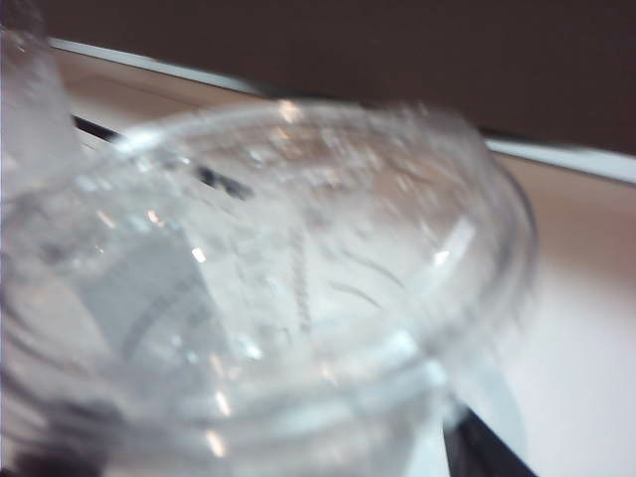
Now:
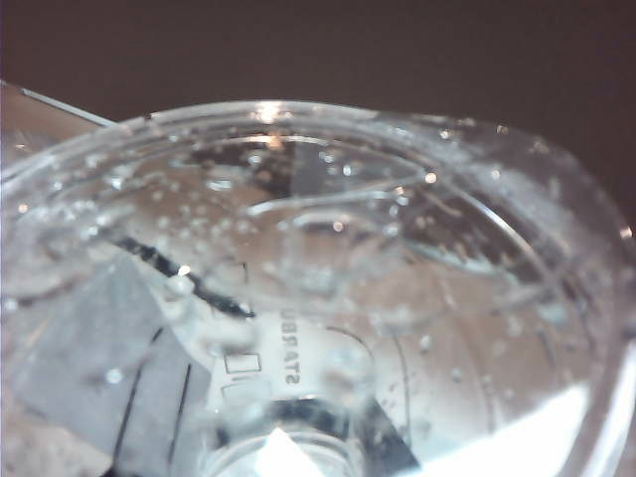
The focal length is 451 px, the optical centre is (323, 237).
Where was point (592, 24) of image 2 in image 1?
out of view
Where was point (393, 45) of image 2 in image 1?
out of view
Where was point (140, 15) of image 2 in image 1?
out of view
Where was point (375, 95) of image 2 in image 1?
out of view
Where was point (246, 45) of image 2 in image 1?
out of view
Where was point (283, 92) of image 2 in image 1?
out of view
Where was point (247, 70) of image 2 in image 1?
out of view
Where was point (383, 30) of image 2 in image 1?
out of view
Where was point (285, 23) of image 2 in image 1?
out of view
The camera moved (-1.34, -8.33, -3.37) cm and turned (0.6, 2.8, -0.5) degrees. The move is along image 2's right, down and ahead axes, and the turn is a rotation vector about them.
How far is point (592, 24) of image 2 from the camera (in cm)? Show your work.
Match in image 1: out of view, so can't triangulate
Estimated depth ≈ 21.2 cm
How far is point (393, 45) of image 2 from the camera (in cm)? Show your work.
Match in image 1: out of view, so can't triangulate
Estimated depth ≈ 28.2 cm
